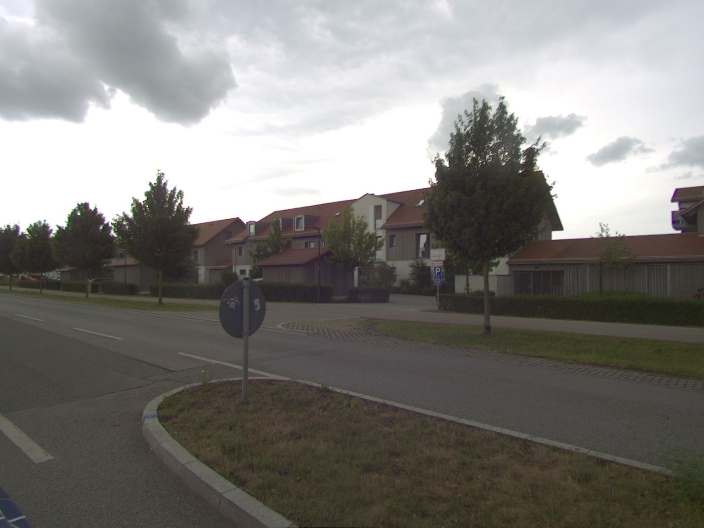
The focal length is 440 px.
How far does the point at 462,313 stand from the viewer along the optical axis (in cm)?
1928

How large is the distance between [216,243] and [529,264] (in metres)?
44.6

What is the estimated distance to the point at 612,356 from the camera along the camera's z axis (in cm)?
982

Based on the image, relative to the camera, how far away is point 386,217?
41205mm

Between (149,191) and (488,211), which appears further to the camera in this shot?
(149,191)

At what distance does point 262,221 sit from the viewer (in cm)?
5860

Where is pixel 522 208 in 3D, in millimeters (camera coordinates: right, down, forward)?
(4229, -1353, 11195)

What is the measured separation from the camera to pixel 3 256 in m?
45.9

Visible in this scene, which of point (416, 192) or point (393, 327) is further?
point (416, 192)

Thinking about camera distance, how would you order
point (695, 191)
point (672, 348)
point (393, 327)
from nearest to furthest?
point (672, 348) → point (393, 327) → point (695, 191)

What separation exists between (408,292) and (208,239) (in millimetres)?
36805

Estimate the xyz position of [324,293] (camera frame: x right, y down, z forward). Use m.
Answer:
(-1.54, 1.57, 24.26)

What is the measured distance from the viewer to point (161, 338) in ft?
33.1

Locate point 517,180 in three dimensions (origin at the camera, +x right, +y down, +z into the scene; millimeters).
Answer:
(4006, -1982, 10897)

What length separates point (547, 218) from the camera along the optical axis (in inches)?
454

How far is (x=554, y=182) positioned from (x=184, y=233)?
19.6m

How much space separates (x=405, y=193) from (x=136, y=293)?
93.7ft

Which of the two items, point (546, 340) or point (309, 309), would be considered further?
point (309, 309)

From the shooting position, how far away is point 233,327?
13.0 meters

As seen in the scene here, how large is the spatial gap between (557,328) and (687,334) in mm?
3125

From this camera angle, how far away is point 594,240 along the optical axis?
93.0ft

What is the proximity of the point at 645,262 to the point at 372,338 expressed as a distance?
24.1 m

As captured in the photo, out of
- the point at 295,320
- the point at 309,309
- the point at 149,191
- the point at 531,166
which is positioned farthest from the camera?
the point at 149,191
